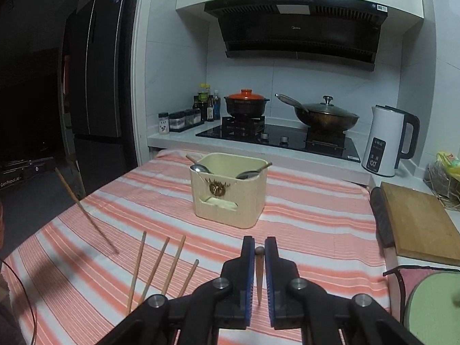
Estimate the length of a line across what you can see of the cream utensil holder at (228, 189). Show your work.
Real span ≈ 18.3 cm
Edge pixels: (219, 223), (230, 153)
Apparent span = √((230 − 219)² + (223 − 153)²) = 71 px
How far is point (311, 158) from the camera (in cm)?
76.1
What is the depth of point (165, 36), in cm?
81.5
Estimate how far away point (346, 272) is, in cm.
35.3
